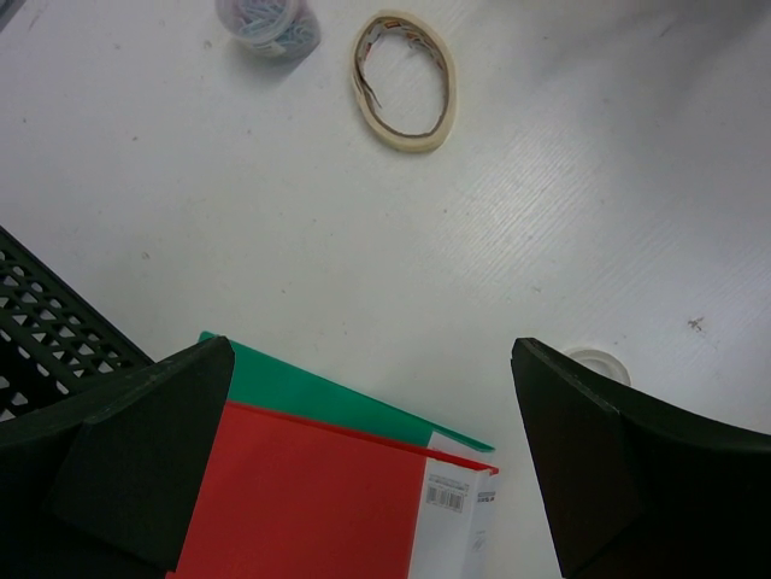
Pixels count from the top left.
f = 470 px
If the green folder were pushed directly away from the centre of the photo, which way would it move in the image, right or left? Answer: Left.
With zero at the image's left edge, would a horizontal ruler reading at the green folder exceed one at the tape roll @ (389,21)? Answer: No.
Using top-left origin pixel coordinates, which of the tape roll or the green folder has the maximum vertical coordinate? Answer: The green folder.
